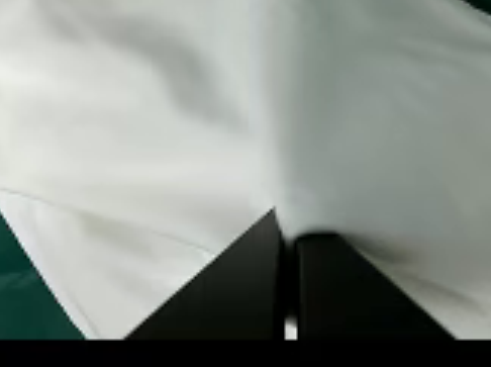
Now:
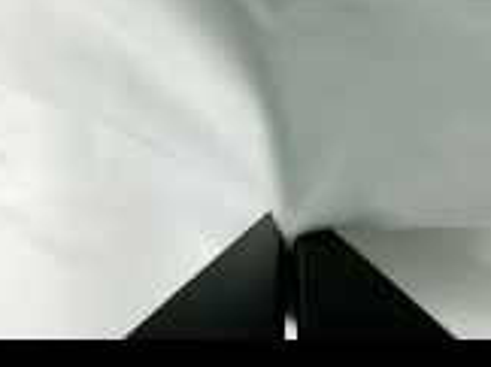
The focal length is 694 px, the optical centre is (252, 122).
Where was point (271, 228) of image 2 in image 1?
on the gripper
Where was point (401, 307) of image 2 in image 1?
on the gripper
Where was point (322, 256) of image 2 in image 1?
on the gripper
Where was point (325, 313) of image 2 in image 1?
on the gripper
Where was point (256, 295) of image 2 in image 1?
on the gripper
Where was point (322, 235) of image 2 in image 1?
on the gripper
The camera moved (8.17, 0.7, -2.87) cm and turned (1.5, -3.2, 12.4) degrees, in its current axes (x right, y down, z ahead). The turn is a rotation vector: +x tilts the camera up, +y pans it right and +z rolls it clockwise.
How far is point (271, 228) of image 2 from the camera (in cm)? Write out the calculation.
Same point in image 1: it moves with the camera, so can't triangulate
Estimated depth ~ 15.0 cm
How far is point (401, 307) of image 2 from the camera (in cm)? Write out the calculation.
Same point in image 1: it moves with the camera, so can't triangulate
Estimated depth ~ 11.2 cm
